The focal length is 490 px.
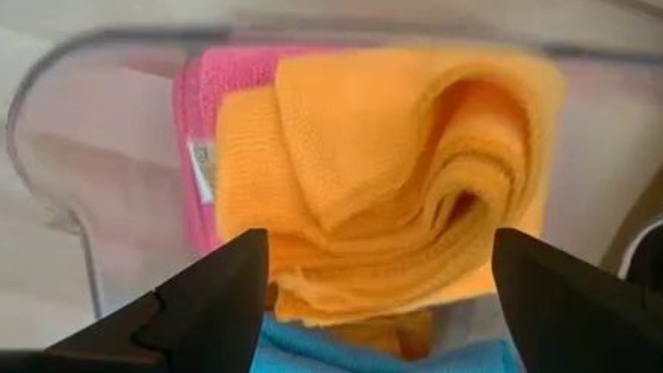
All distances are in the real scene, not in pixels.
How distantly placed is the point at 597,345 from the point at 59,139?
0.727 feet

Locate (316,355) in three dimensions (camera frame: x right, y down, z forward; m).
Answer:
(-0.006, 0.068, 0.201)

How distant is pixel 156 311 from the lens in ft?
0.224

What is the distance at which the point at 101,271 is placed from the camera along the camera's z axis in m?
0.251

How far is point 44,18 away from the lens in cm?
19.6

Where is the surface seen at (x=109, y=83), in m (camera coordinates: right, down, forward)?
(-0.094, -0.044, 0.208)

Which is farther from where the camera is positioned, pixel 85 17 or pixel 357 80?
pixel 85 17

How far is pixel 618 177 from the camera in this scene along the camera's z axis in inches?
9.13

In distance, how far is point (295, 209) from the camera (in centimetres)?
18.6

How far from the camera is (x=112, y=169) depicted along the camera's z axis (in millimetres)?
226

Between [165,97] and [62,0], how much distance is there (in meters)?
0.053

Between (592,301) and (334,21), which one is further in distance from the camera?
(334,21)

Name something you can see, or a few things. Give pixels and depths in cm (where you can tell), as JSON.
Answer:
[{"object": "clear bin", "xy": [361, 36]}, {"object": "folded orange towel", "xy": [390, 175], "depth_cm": 18.0}]

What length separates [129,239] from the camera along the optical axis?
0.799 ft

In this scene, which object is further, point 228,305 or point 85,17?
point 85,17

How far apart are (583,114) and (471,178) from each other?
89mm

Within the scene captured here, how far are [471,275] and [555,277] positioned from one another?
102 mm

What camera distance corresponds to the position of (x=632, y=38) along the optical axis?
20.2 centimetres
